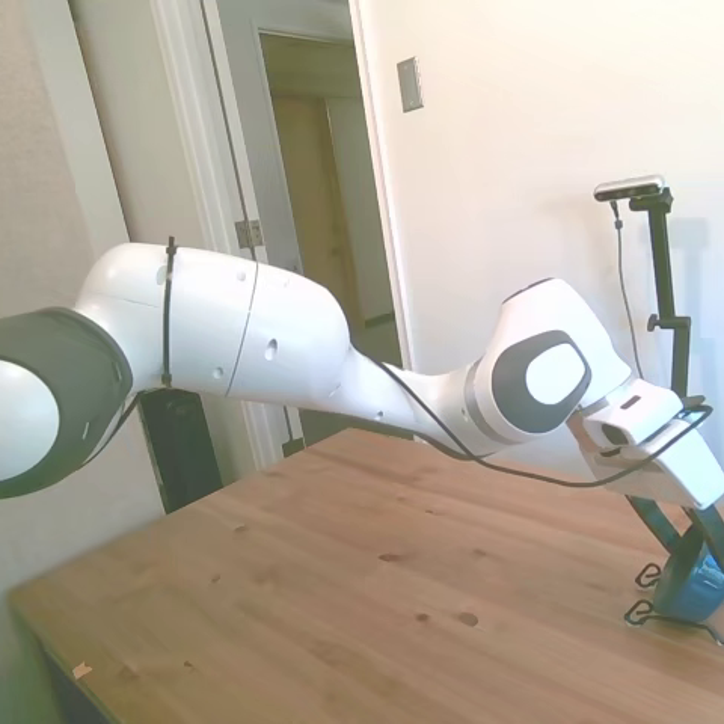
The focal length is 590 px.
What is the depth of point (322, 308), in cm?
45.1
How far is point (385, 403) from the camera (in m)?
0.58
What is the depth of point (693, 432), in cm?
52.9
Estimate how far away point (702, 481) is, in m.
0.52
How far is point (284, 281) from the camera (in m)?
0.44
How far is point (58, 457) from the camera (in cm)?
33.9
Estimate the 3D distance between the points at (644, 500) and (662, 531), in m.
0.04
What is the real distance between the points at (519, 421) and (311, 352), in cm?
19.3
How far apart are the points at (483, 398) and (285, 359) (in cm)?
18.5
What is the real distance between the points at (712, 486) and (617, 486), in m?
0.15
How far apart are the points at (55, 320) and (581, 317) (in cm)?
43.6
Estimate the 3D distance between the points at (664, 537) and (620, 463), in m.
0.11
